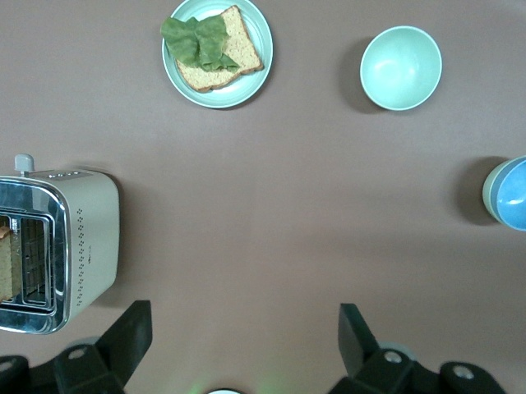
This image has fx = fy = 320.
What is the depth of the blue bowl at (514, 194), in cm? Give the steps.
Physical span ~ 10.6 cm
Edges: (503, 162), (503, 223)
Span in the image = 223 - 162 = 61 px
Distance from the camera = focal length * physical span / span in the image = 320 * 10.6 / 61 = 55.6 cm
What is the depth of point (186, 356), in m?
0.698
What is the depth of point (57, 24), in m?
0.589
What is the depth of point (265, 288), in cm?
66.3
